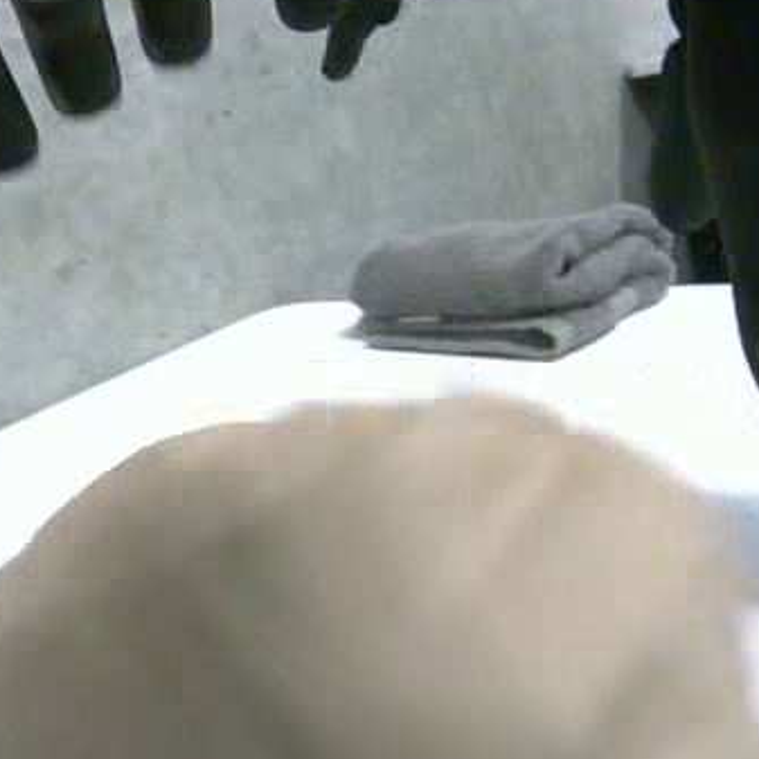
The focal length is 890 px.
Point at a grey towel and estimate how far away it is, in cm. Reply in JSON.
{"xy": [530, 291], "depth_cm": 57.8}
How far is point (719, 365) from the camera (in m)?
0.50
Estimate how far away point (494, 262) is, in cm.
60.8
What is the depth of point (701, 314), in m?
0.59
